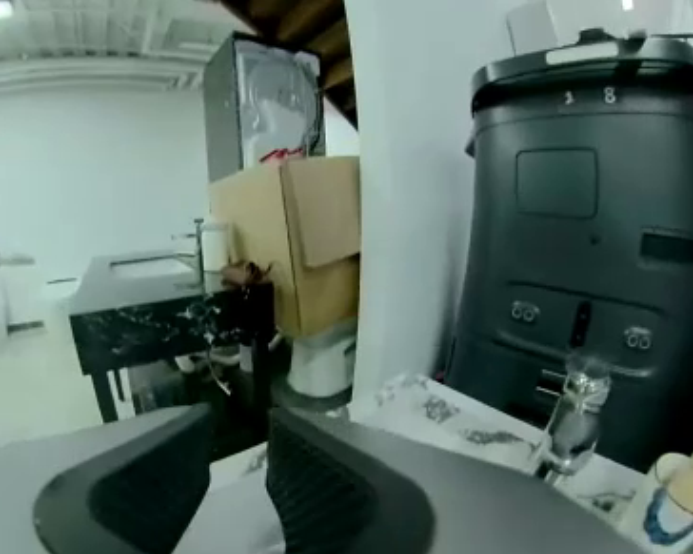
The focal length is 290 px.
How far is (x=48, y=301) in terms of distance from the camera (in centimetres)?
162.0

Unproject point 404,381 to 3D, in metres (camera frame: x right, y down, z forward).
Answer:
(0.086, 0.146, 0.416)

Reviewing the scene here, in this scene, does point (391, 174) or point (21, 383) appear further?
point (21, 383)

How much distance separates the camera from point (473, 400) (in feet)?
1.223

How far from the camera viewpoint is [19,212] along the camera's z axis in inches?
53.53

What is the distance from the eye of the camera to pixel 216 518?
0.196 m

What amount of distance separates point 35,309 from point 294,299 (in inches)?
108.85

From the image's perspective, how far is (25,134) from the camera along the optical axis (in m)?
1.255

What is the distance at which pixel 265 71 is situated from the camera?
4.059ft

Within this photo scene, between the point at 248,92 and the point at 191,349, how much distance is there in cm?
124.3

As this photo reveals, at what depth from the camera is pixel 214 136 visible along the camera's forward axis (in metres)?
1.373

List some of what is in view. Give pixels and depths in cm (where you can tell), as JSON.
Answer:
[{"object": "cardboard box", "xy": [290, 237], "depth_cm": 66.4}, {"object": "dark table", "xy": [149, 313], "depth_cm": 51.2}, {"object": "stemmed glass", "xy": [577, 410]}, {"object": "black bin", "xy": [585, 225]}]

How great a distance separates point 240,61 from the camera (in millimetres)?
1128

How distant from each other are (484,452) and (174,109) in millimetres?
3263

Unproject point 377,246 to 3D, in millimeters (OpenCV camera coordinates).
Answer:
(79, -75, 739)

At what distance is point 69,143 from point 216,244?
237.2 cm

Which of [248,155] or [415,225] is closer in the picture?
[415,225]

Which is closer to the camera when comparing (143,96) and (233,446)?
(233,446)
